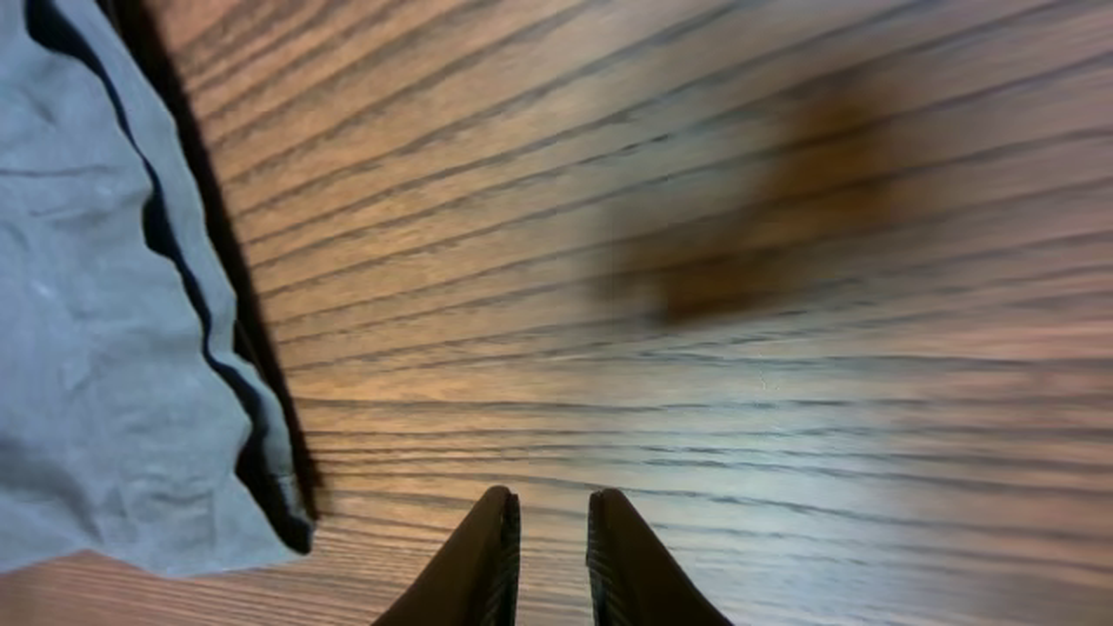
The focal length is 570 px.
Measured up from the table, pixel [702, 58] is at 0.0 cm.
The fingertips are 3.9 cm off the table.
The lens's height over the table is 11.0 cm.
